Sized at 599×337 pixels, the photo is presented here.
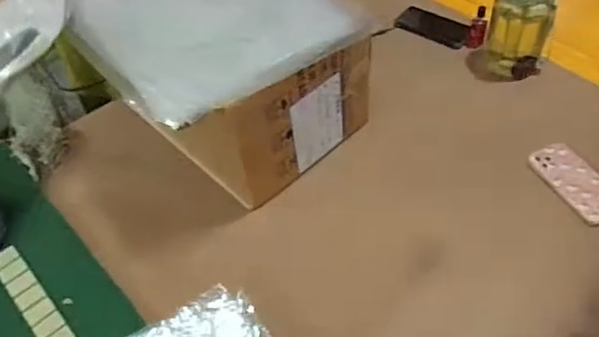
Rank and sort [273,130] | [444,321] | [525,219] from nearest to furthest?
[444,321] → [273,130] → [525,219]

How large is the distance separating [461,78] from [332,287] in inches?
21.06

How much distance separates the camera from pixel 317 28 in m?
0.852

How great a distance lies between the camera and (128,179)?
0.936 meters

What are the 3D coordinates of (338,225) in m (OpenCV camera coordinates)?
(0.061, 0.084, 0.781)

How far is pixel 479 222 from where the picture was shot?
102.2cm

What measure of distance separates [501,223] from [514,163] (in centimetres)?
11.9

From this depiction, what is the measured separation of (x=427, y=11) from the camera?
1.081 meters

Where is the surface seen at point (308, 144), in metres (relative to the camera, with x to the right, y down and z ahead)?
(0.018, -0.039, 0.865)

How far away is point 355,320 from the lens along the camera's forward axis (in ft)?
2.358

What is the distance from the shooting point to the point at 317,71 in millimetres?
768

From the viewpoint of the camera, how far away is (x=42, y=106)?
1.161 metres

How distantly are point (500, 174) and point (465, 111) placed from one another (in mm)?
143

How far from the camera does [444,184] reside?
1075 millimetres

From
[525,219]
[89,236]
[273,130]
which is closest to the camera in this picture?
[273,130]

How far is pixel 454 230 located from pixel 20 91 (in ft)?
3.067

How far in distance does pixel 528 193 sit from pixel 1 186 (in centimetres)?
92.0

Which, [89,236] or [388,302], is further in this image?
[89,236]

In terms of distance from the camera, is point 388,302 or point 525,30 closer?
point 388,302

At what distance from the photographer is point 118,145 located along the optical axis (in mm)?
967

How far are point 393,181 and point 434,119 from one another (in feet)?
0.518

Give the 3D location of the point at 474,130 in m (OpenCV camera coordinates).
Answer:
(0.355, -0.076, 1.040)

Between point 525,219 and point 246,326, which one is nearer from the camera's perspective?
point 246,326
